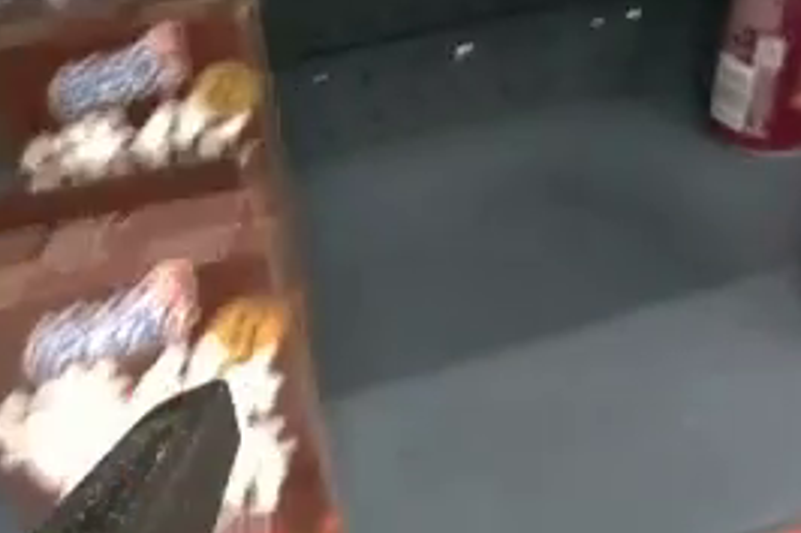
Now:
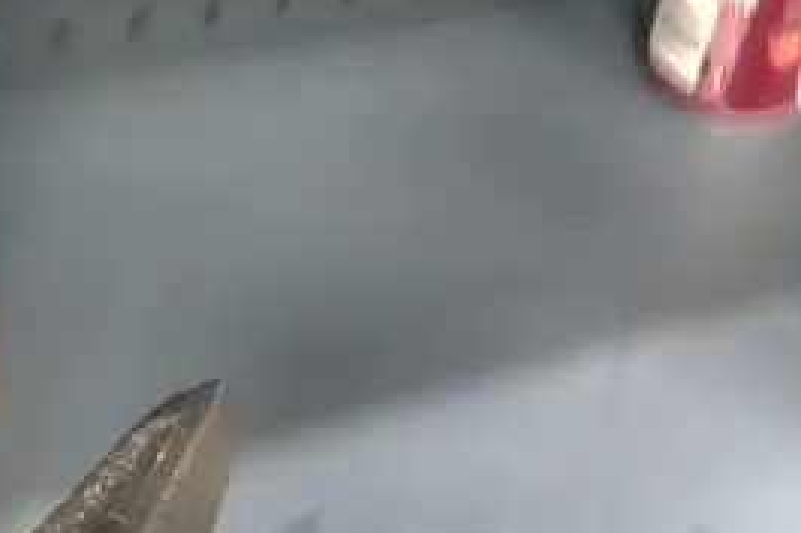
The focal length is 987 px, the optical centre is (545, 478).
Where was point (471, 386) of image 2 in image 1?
[609, 332]
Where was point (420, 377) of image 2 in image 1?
[575, 328]
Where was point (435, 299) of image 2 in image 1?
[580, 282]
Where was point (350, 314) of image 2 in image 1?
[527, 294]
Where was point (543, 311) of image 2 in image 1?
[651, 286]
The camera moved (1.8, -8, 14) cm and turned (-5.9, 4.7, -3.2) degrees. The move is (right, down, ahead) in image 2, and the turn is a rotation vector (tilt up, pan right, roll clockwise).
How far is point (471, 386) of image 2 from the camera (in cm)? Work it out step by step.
Same point in image 1: (609, 332)
Lens distortion: small
Without the rotation = (609, 332) rotated by (5.9, -4.7, 3.2) degrees = (539, 228)
Disparity in y = 228 - 386 = -158 px
Pixels from centre = 228 - 478 = -250 px
Depth = (focal length × move down - pixels from centre × move ahead) / disparity = (987 × (-8) - (-250) × 14) / (-158) = (-7896 - (-3500)) / (-158) = -4396 / (-158) = 27.8 cm
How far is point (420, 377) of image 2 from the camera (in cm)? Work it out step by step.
Same point in image 1: (575, 328)
Lens distortion: small
Without the rotation = (575, 328) rotated by (5.9, -4.7, 3.2) degrees = (505, 222)
Disparity in y = 222 - 377 = -155 px
Pixels from centre = 222 - 478 = -256 px
Depth = (focal length × move down - pixels from centre × move ahead) / disparity = (987 × (-8) - (-256) × 14) / (-155) = (-7896 - (-3584)) / (-155) = -4312 / (-155) = 27.8 cm
